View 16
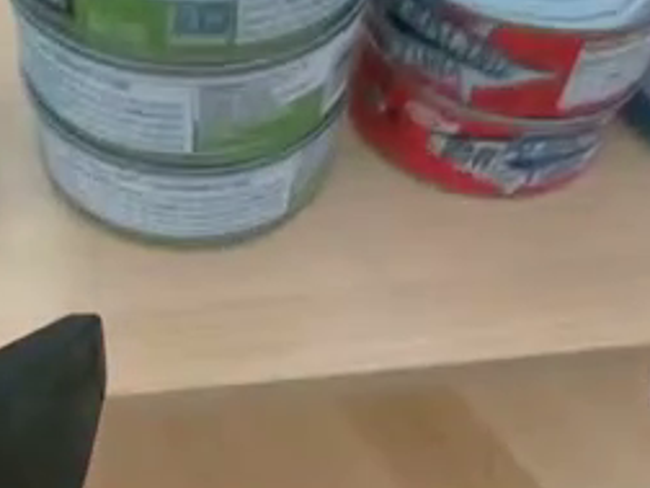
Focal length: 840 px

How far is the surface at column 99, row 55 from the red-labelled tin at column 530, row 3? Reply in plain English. Just about 9.7 cm.
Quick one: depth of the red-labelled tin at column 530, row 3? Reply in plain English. I'd say 19.0 cm.
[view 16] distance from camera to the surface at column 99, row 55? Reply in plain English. The camera is 16.3 cm from the surface at column 99, row 55.
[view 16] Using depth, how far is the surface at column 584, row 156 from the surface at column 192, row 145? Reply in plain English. My estimate is 11.5 cm.
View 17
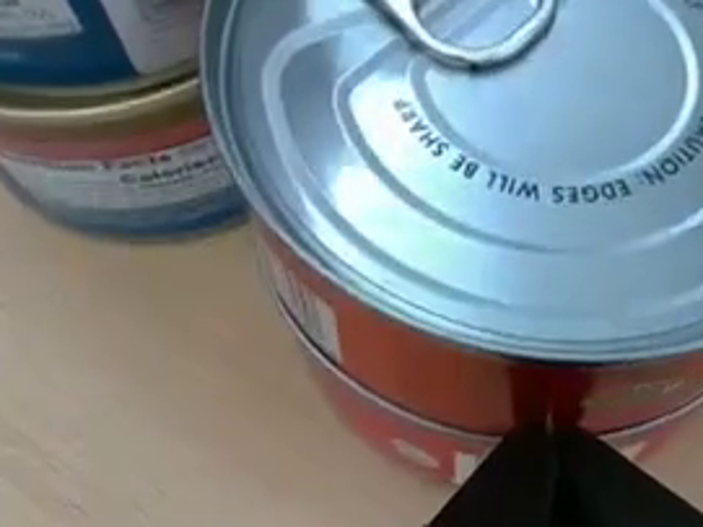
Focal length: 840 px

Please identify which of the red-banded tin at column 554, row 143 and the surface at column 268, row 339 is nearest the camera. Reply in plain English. That would be the red-banded tin at column 554, row 143.
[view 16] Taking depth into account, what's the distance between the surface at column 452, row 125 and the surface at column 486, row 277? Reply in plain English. Straight line: 4.1 cm.
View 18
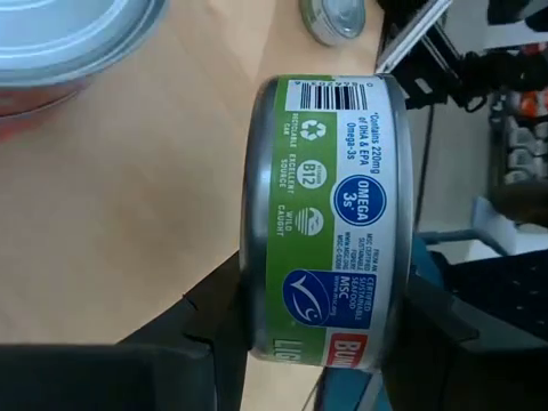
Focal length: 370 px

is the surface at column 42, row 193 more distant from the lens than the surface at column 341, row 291 yes
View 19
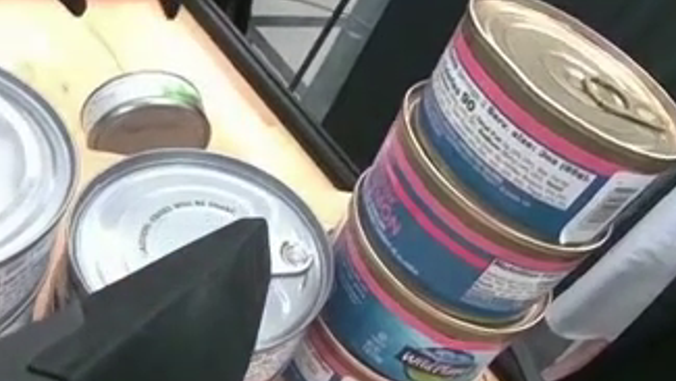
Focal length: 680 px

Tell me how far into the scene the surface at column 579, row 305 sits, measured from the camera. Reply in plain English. 142.8 cm or so.
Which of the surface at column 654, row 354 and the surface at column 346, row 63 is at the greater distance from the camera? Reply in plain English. The farther one is the surface at column 346, row 63.
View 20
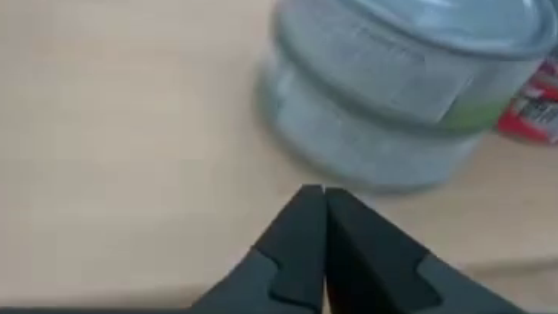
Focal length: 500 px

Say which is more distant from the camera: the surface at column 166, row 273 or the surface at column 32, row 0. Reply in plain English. the surface at column 32, row 0
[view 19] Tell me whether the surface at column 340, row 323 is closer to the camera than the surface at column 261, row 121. yes
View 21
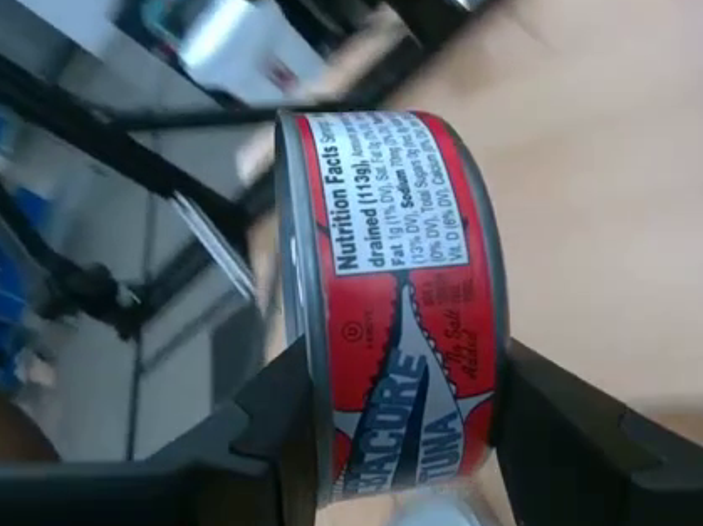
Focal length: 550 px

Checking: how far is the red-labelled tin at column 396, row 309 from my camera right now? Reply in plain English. Depth: 8.5 cm.
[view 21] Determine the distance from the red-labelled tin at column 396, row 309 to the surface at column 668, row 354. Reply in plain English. It's about 14.9 cm.
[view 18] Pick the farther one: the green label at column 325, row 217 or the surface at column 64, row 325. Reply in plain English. That would be the surface at column 64, row 325.
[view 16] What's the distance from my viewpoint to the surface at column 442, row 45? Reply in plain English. It's about 20.1 cm away.
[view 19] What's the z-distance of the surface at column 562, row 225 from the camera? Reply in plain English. The camera is 20.0 cm from the surface at column 562, row 225.
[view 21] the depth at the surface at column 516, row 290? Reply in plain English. Close to 24.1 cm.
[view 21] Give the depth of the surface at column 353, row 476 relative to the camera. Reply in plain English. Somewhere near 9.1 cm.
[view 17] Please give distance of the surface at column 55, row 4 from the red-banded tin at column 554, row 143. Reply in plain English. Estimated: 6.3 cm.
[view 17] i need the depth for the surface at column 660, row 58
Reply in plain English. Estimated at 9.7 cm.
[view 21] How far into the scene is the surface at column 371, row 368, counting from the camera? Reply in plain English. It's roughly 8.5 cm from the lens.
